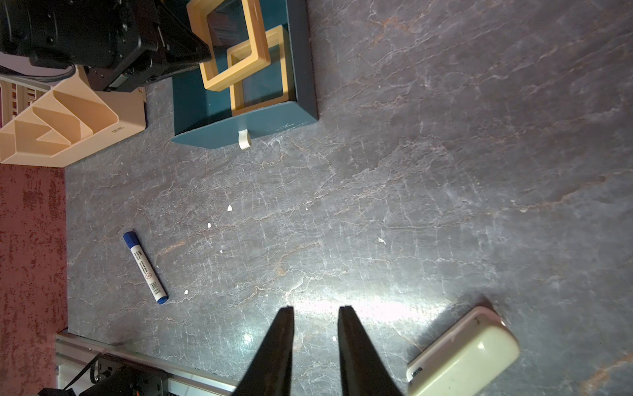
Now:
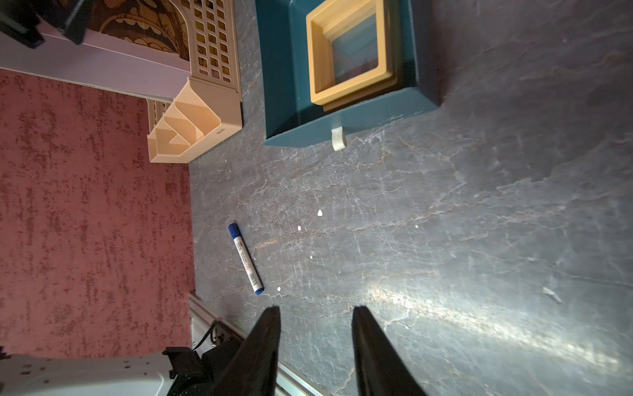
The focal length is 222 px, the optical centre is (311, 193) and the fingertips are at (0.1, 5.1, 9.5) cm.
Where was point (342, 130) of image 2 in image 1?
[247, 132]
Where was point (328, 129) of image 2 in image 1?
[235, 131]
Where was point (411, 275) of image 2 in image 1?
[304, 248]
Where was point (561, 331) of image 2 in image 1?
[388, 264]
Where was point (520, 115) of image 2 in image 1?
[361, 128]
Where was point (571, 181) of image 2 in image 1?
[386, 169]
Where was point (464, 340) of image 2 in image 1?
[339, 289]
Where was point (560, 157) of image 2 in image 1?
[381, 155]
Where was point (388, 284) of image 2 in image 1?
[287, 260]
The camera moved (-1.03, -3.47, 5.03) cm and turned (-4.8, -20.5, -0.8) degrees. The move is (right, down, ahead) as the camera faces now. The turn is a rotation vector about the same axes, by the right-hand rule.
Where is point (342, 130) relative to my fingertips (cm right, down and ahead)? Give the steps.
Match in image 1: (247, 132)
Lens distortion: small
With the camera's turn undone = (247, 132) rotated by (4.8, 20.5, 0.8) degrees = (329, 114)
Disparity in y = 114 - 130 = -16 px
Pixels from centre = 114 - 193 = -79 px
Depth = (focal length * move down - pixels from centre * move ahead) / disparity = (222 * (-3.47) - (-79) * 5.03) / (-16) = (-770.34 - (-397.37)) / (-16) = -372.97 / (-16) = 23.3 cm
Right of the camera ≈ 3.2 cm
Down from the camera ≈ -6.2 cm
From the fingertips = (right, down, depth) - fingertips = (3.2, -6.2, 23.3) - (0.1, 5.1, 9.5) = (3.1, -11.3, 13.8) cm
Is that point where the fingertips would close? no
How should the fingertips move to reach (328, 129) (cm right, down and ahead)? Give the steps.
Match in image 1: (235, 131)
Lens distortion: small
With the camera's turn undone = (235, 131) rotated by (4.8, 20.5, 0.8) degrees = (317, 114)
Disparity in y = 114 - 129 = -15 px
Pixels from centre = 114 - 193 = -79 px
Depth = (focal length * move down - pixels from centre * move ahead) / disparity = (222 * (-3.47) - (-79) * 5.03) / (-15) = (-770.34 - (-397.37)) / (-15) = -372.97 / (-15) = 24.9 cm
Right of the camera ≈ 1.9 cm
Down from the camera ≈ -6.7 cm
From the fingertips = (right, down, depth) - fingertips = (1.9, -6.7, 24.9) - (0.1, 5.1, 9.5) = (1.8, -11.8, 15.4) cm
Is that point where the fingertips would close? no
